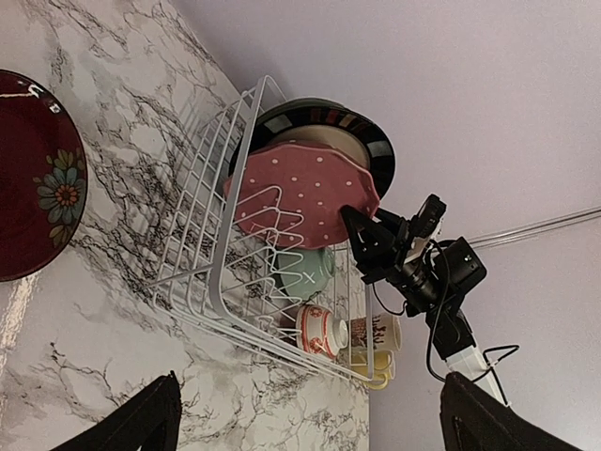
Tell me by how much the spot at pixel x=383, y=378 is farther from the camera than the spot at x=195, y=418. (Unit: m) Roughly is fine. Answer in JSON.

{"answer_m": 0.39}

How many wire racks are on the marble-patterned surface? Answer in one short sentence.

There is one wire rack.

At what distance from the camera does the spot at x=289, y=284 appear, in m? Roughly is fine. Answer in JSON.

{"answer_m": 0.47}

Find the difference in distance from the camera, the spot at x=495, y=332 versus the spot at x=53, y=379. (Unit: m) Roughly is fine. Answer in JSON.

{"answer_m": 0.64}

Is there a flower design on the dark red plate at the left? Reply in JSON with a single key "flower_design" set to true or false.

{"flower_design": true}

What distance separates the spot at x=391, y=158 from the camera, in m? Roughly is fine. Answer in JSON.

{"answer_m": 0.40}

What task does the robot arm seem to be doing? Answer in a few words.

Loading or unloading a dish rack

